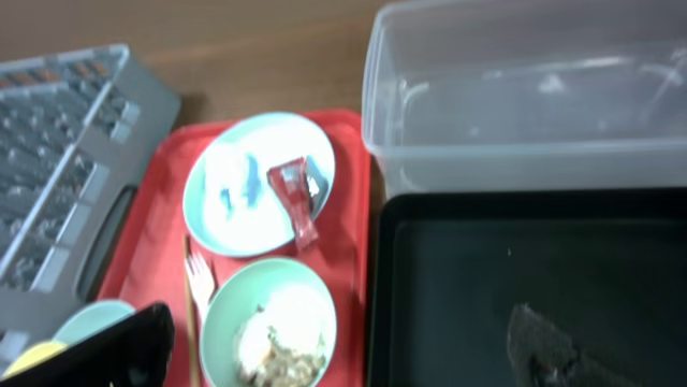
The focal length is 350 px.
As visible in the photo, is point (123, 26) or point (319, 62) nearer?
point (319, 62)

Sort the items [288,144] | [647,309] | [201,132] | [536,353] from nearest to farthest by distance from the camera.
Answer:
[536,353], [647,309], [288,144], [201,132]

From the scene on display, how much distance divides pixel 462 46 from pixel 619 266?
10.08 inches

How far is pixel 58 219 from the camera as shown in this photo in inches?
14.43

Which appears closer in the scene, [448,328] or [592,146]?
[592,146]

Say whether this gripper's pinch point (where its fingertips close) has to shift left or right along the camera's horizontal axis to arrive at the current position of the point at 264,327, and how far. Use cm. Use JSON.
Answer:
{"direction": "left", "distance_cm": 6.8}

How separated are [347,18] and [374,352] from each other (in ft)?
1.521

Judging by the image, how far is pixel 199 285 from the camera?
36.6cm

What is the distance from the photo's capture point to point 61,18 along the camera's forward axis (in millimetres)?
611

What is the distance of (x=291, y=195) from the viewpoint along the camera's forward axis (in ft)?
1.187

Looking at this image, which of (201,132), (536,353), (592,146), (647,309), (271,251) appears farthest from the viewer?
(201,132)

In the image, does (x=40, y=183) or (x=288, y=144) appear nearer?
(x=288, y=144)

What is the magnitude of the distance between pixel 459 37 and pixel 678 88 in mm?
216

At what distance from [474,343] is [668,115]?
0.941 feet

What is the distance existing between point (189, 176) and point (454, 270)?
12.49 inches

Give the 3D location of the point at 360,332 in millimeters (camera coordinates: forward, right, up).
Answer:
(302, 17, -121)

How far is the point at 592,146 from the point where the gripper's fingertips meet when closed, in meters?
0.228

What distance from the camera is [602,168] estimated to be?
253mm

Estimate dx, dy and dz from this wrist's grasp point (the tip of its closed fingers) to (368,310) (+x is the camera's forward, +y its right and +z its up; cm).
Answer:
(21.7, 2.6, -7.0)

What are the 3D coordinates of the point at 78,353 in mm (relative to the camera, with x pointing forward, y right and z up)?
(64, -49, -30)

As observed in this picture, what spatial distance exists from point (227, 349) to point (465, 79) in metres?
0.380

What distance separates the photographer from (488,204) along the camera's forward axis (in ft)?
1.022

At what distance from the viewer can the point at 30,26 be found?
63.5 cm

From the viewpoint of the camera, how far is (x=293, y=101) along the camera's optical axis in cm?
47.2

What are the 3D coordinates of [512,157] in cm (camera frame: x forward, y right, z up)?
(25.1, 12.5, 2.5)

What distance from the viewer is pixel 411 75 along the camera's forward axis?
41.5 cm

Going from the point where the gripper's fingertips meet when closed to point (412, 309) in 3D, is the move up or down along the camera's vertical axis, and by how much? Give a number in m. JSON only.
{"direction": "down", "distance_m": 0.068}
